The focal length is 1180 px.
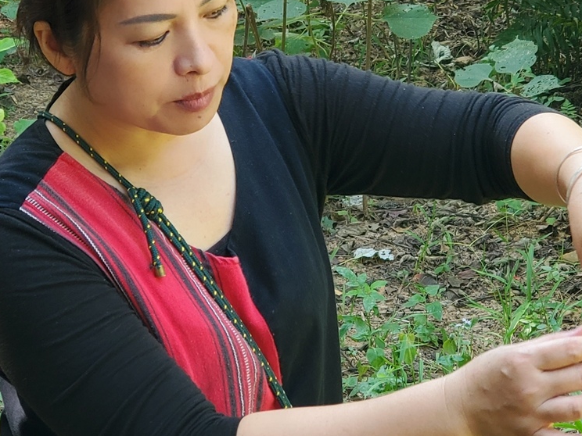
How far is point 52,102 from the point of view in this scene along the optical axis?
1524 millimetres

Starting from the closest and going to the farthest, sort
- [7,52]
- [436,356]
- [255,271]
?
[255,271]
[436,356]
[7,52]

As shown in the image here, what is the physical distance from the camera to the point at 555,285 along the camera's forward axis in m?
3.23

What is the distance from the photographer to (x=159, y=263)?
1373 millimetres

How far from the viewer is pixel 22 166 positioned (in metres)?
1.37

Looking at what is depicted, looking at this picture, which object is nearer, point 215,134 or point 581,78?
point 215,134

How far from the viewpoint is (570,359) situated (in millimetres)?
1078

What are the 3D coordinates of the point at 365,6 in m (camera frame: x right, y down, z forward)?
(0.27, -0.75, 4.16)

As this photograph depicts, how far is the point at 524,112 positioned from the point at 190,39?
466 mm

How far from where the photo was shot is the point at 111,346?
1.24 m

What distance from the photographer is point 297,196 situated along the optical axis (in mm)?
1584

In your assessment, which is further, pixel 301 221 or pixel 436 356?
pixel 436 356

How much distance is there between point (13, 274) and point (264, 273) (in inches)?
13.3

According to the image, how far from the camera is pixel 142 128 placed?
142 centimetres

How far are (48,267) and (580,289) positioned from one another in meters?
2.22

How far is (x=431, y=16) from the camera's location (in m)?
3.56

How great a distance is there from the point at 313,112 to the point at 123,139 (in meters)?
0.30

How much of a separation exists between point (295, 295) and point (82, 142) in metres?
0.32

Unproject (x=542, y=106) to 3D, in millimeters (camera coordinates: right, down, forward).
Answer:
(338, -150, 1570)

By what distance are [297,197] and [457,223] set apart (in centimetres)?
214

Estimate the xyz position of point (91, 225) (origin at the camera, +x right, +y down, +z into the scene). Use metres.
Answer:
(-0.23, 0.01, 1.35)

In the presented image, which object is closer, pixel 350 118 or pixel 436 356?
pixel 350 118

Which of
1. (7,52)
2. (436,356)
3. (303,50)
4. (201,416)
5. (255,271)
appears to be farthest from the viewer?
(7,52)
